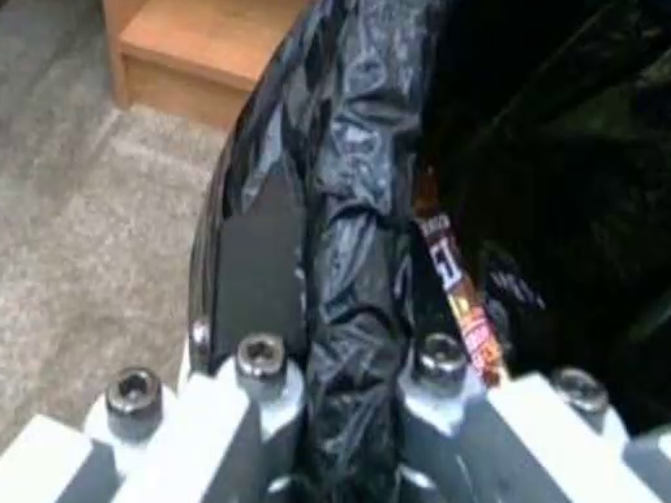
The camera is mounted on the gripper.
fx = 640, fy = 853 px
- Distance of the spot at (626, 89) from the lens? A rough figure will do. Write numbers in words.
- Twenty-one centimetres
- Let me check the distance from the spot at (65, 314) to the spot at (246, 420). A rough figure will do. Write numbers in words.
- Forty-eight centimetres
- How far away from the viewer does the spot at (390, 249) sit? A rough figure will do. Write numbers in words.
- Ten centimetres
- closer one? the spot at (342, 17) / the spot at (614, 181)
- The spot at (342, 17)
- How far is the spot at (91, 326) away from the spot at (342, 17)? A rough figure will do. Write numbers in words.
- Forty-six centimetres
